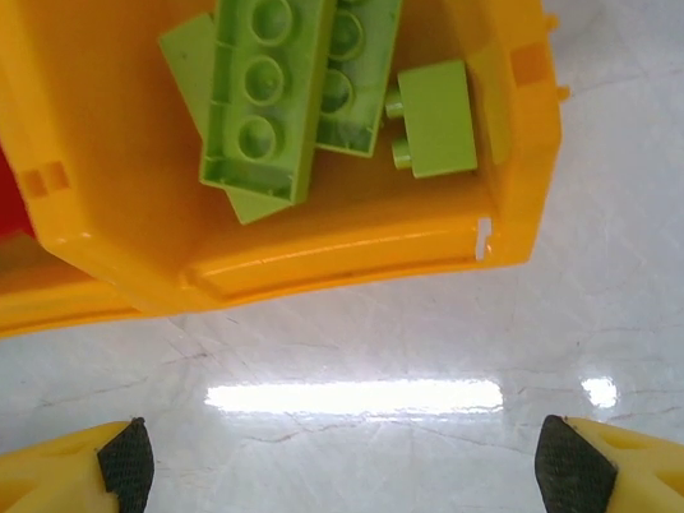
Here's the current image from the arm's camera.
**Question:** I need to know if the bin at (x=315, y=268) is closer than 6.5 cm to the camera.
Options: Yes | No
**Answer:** No

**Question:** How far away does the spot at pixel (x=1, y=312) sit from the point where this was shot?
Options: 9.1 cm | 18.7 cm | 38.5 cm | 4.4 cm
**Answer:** 18.7 cm

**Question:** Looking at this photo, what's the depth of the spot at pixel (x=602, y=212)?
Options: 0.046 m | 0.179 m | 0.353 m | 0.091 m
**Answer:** 0.179 m

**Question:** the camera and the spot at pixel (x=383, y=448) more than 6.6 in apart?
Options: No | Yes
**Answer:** Yes

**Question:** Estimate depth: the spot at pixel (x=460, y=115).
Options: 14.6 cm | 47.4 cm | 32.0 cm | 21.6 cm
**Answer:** 14.6 cm

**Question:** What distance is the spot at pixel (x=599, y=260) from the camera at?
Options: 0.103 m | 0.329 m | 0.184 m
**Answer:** 0.184 m

